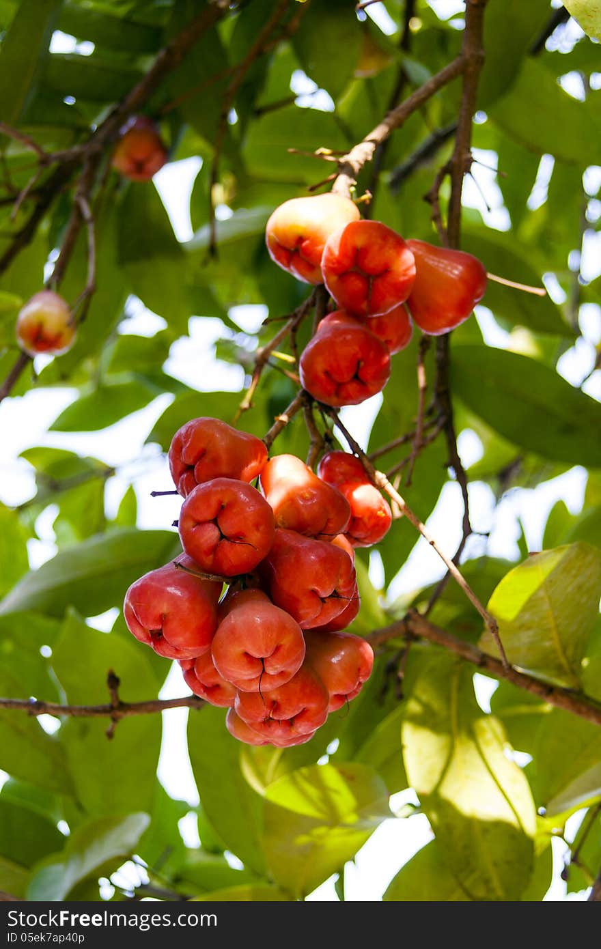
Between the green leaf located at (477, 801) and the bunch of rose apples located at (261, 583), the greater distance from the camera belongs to the green leaf.
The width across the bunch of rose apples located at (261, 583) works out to 11.1 cm.
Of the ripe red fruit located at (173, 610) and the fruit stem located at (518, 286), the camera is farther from the fruit stem.
